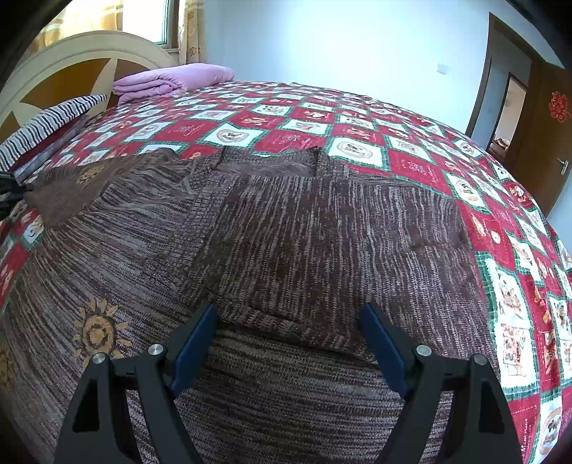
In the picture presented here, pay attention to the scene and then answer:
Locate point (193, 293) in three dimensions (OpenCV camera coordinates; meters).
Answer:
(-0.055, 0.028, 0.118)

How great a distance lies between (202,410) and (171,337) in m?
0.041

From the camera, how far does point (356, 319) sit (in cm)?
10.9

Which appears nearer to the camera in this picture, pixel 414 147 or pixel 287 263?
pixel 287 263

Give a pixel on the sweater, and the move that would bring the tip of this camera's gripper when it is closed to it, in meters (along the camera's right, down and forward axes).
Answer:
[286,228], offset (-0.002, -0.048, 0.022)

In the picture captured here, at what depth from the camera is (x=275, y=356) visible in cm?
9.7

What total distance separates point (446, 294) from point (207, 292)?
15.4 cm

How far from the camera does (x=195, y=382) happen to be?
84 millimetres

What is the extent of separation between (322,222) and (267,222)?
0.131 feet

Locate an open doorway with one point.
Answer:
(507, 106)

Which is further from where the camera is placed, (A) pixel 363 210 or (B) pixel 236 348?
(A) pixel 363 210

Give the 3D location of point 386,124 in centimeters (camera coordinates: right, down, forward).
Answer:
(24.8, -30.5, 44.9)

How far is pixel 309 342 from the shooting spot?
0.332ft

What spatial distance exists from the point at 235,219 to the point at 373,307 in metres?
0.110

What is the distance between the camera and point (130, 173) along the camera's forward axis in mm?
196

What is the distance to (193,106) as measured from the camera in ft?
1.534

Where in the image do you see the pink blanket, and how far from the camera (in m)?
(171,78), 0.623 m

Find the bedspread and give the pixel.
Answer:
[518, 257]

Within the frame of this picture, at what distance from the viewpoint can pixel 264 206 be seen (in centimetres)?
16.6

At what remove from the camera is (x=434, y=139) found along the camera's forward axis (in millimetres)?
454

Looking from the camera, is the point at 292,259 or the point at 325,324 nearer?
the point at 325,324
